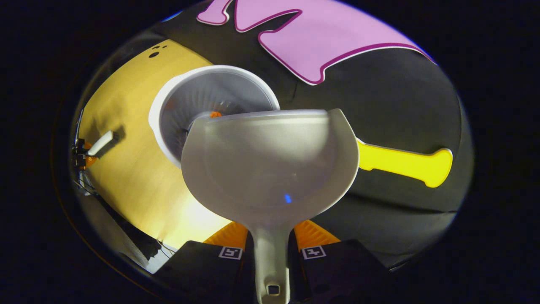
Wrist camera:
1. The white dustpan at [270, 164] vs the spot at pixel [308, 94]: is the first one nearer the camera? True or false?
true
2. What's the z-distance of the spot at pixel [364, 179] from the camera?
38.0 cm
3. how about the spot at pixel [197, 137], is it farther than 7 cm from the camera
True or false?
true
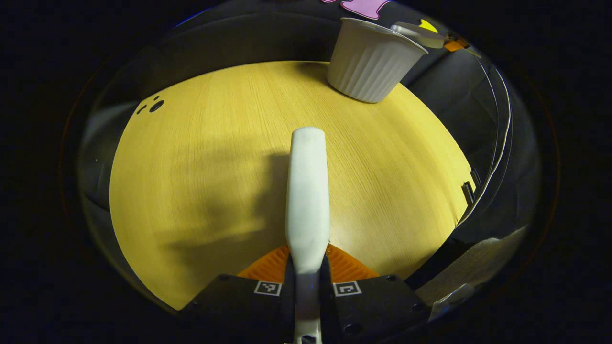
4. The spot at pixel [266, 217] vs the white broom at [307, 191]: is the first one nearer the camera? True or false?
false
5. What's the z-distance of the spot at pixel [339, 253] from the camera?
10.9 cm
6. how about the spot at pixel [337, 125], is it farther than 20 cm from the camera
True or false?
true
